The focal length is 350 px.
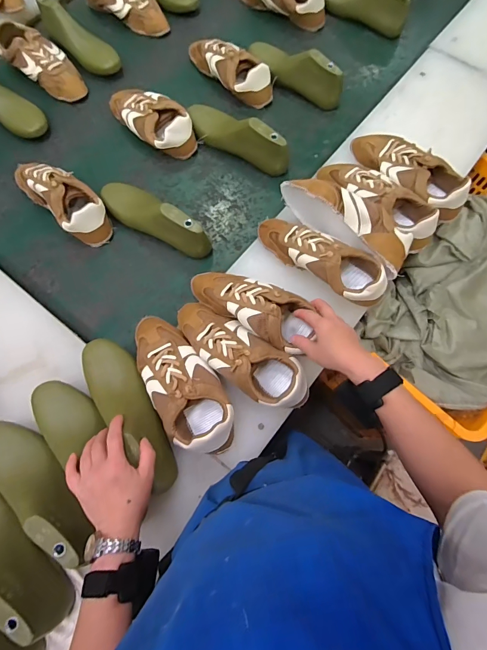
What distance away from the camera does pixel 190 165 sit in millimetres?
778

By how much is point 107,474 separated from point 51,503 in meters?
0.120

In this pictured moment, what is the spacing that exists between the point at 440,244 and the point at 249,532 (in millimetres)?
701

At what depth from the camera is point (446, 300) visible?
0.721 meters

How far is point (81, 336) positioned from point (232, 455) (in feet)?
1.154

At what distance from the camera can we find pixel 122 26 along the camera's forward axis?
0.923m

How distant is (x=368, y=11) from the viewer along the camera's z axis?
0.871 m

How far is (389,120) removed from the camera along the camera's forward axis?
2.448 feet

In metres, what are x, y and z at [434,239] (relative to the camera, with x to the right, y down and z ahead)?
(0.407, -0.181, 0.748)

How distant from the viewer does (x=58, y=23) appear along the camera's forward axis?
0.815 metres

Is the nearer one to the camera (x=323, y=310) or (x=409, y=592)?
(x=409, y=592)

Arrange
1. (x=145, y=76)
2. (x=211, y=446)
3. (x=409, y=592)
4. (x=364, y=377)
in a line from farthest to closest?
(x=145, y=76) → (x=211, y=446) → (x=364, y=377) → (x=409, y=592)

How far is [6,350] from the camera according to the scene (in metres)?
0.598

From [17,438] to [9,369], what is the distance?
0.123m

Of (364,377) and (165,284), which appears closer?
(364,377)

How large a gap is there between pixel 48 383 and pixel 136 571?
0.974 ft

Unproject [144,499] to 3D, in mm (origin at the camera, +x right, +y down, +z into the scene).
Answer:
(-123, 217, 436)

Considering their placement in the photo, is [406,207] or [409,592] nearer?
[409,592]

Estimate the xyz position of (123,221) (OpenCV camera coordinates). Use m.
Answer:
(-0.247, -0.214, 0.726)

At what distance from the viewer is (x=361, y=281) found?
630 millimetres

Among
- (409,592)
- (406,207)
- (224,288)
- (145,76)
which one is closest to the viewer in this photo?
(409,592)

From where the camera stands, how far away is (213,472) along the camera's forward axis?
54.8 centimetres

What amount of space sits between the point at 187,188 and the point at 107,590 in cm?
69.2
